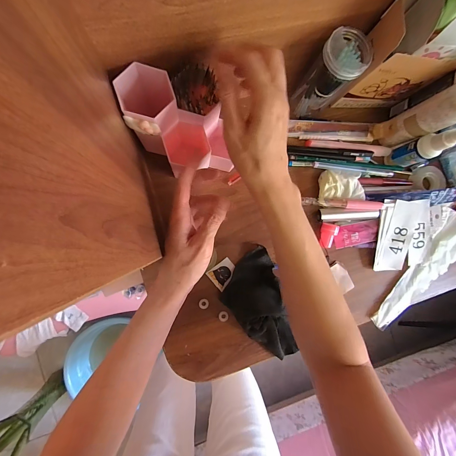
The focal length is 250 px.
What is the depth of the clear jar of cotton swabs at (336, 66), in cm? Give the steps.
Edge pixels: (357, 29), (298, 118)
Actual size ≈ 14.6 cm
Size in the image = √((357 − 298)² + (118 − 29)²) = 107 px
Distance = focal length × actual size ÷ size in the image = 250 × 14.6 ÷ 107 = 34.1 cm
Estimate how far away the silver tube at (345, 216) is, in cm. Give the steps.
Edge pixels: (318, 215), (378, 216)
Actual size ≈ 9.3 cm
Size in the image = √((378 − 318)² + (216 − 215)²) = 60 px
Distance = focal length × actual size ÷ size in the image = 250 × 9.3 ÷ 60 = 38.8 cm
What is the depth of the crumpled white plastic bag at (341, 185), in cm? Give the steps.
Edge pixels: (318, 188), (364, 189)
Actual size ≈ 7.0 cm
Size in the image = √((364 − 318)² + (189 − 188)²) = 46 px
Distance = focal length × actual size ÷ size in the image = 250 × 7.0 ÷ 46 = 38.0 cm
